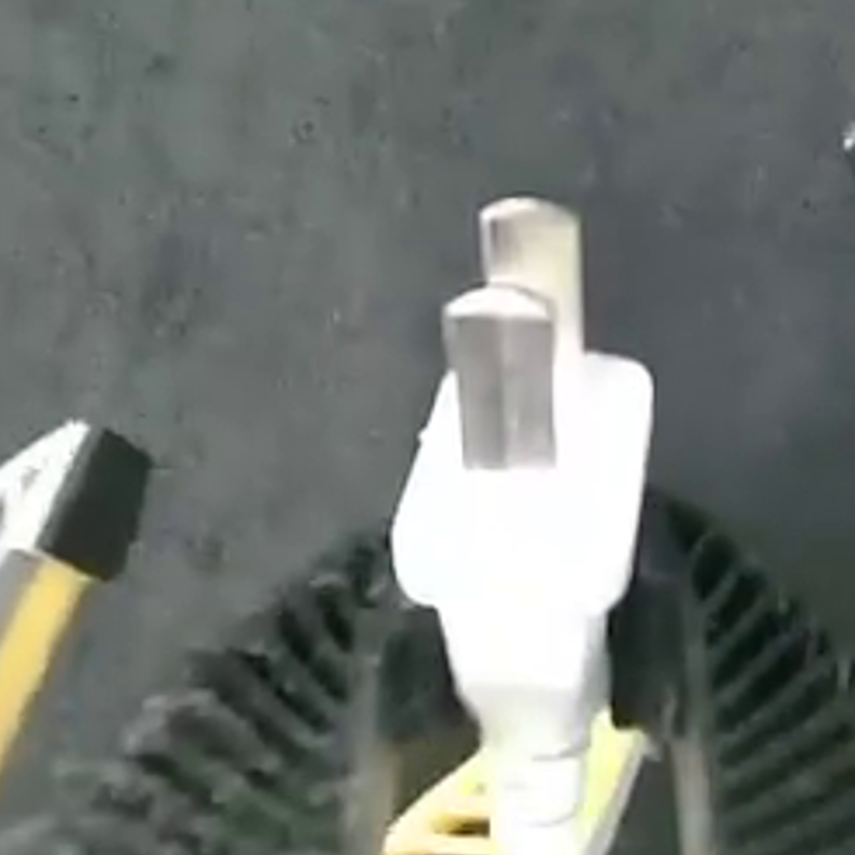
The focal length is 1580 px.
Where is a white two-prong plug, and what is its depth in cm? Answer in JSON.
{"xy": [526, 457], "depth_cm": 11.2}
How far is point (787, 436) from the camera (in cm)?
22.9
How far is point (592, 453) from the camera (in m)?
0.12
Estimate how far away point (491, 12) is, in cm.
22.8
